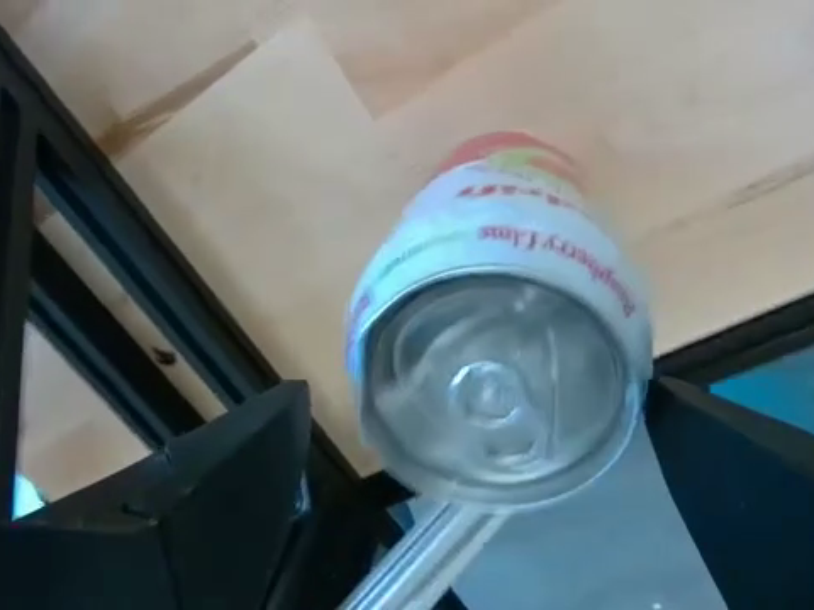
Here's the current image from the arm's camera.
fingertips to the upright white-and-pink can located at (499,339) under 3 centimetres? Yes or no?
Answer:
yes
